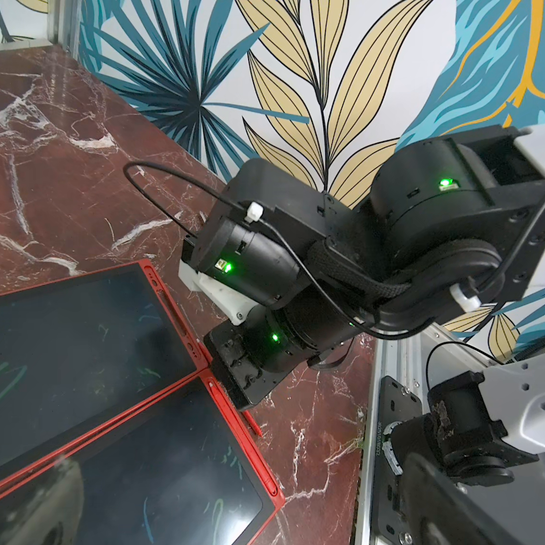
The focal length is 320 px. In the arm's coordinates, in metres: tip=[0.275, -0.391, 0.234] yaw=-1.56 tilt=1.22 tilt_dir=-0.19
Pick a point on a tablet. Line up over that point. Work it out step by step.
Tablet: pixel (26, 369)
Going straight down, the gripper lands at: (107, 535)
Error right in the picture ≈ -0.093 m
Error up in the picture ≈ 0.104 m
Picture right, in the arm's axes = (cos(yaw), sin(yaw)) = (cos(-1.56), sin(-1.56)) = (0.011, -1.000)
Picture up, in the arm's axes = (-sin(yaw), cos(yaw)) = (1.000, 0.011)
Move = error right × picture right + error up × picture up = -0.093 × (0.011, -1.000) + 0.104 × (1.000, 0.011) = (0.103, 0.094) m
Target = tip + move = (0.275, -0.391) + (0.103, 0.094) = (0.378, -0.297) m
Length of the move = √(0.103² + 0.094²) = 0.139 m
Lined up before the move (within 0.02 m)? 0.139 ≥ 0.02, so no
